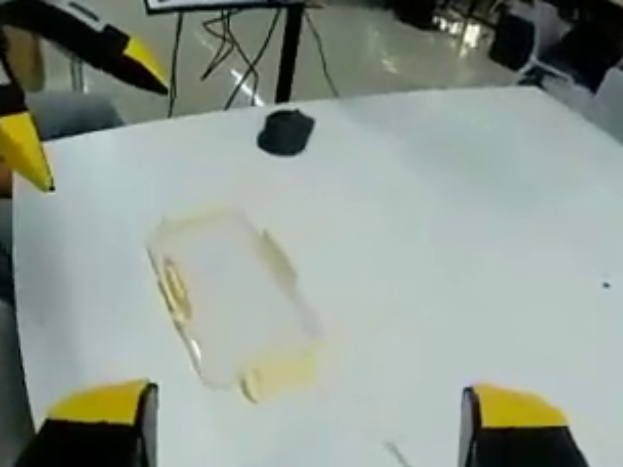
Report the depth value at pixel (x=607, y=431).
29.7cm.
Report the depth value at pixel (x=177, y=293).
35.1cm.
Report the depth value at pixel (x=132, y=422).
9.3cm.
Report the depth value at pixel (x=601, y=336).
38.3cm.
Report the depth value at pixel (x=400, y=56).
324.5cm.
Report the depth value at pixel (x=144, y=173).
46.1cm.
